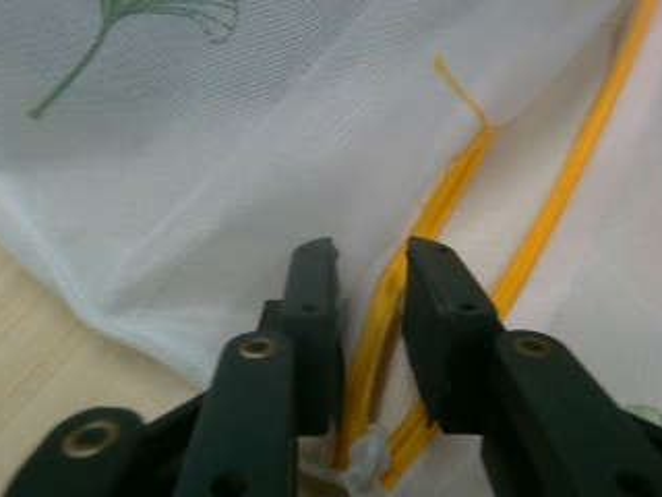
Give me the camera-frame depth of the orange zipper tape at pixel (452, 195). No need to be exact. 14 cm.
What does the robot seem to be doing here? Working a zipper on mesh fabric
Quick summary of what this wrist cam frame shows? A dark two-finger gripper is positioned over an open zipper on white mesh fabric with a green embroidered plant-like design, lying on a light wood-look surface.
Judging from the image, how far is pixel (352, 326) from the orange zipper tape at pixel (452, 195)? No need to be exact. 6 cm.
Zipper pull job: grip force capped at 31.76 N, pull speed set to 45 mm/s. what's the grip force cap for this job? 31.76 N
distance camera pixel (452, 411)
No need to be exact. 8 cm.
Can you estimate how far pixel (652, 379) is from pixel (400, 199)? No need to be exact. 8 cm.
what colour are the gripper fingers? The gripper fingers are black or very dark grey.
